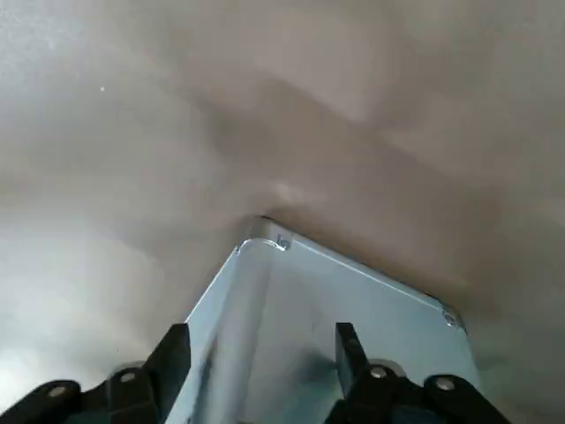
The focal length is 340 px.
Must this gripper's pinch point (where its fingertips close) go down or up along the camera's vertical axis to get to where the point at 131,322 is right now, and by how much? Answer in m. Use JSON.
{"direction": "down", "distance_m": 0.043}

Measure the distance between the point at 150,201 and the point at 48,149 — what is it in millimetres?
61

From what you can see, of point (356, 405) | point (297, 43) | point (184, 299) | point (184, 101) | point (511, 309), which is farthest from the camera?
point (184, 299)

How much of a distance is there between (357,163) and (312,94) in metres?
0.042

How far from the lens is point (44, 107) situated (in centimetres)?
17.1

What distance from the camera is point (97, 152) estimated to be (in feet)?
0.610

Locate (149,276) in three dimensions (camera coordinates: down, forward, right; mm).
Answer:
(47, 255, -100)

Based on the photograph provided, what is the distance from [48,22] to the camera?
0.144 meters

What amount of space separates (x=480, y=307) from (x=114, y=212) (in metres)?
0.252

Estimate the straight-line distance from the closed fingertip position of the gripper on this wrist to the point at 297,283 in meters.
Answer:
0.031

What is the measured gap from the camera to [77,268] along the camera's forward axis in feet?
0.851

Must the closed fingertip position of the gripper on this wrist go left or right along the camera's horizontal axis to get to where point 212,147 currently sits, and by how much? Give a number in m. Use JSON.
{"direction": "left", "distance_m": 0.028}

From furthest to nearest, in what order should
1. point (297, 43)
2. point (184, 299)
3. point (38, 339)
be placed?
point (38, 339) > point (184, 299) > point (297, 43)

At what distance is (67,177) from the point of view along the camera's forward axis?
0.200 m

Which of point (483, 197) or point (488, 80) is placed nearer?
point (488, 80)

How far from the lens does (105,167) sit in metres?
0.192

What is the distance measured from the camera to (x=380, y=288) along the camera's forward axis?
0.204 m

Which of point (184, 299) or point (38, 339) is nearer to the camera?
point (184, 299)

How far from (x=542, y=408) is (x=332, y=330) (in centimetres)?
29.1

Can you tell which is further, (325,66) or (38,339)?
(38,339)

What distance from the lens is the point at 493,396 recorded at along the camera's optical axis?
31.3cm

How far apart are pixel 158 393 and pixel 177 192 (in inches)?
4.48

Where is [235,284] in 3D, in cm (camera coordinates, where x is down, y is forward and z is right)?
(3.4, 16.3, -2.3)

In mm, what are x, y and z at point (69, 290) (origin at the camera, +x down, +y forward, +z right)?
(64, 281, -178)

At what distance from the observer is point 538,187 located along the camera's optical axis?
6.61 inches

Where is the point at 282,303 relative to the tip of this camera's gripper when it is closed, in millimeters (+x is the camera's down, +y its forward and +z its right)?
(-12, 7, 8)

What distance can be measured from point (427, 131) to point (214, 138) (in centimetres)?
10.2
